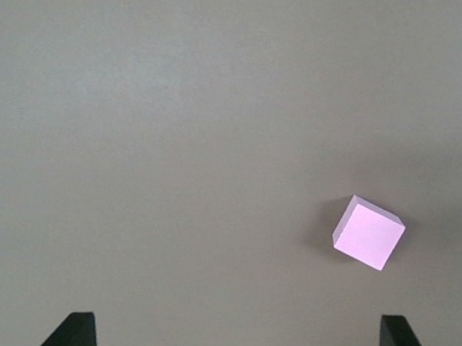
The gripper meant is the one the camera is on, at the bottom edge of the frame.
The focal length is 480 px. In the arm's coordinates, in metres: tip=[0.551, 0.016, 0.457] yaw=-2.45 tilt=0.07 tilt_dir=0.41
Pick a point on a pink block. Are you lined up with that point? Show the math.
Pink block: at (367, 233)
Going straight down, the gripper lands at: (284, 183)
Error right in the picture ≈ 0.099 m
Error up in the picture ≈ -0.052 m
Picture right, in the arm's axes = (cos(yaw), sin(yaw)) = (cos(-2.45), sin(-2.45)) = (-0.770, -0.638)
Picture up, in the arm's axes = (-sin(yaw), cos(yaw)) = (0.638, -0.770)
Move = error right · picture right + error up · picture up = 0.099 · (-0.770, -0.638) + (-0.052) · (0.638, -0.770) = (-0.109, -0.023) m
New position = tip + move = (0.551, 0.016) + (-0.109, -0.023) = (0.442, -0.007) m
Length of the move = √((-0.109)² + (-0.023)²) = 0.111 m
Lined up (within 0.02 m)? 0.111 ≥ 0.02, so no
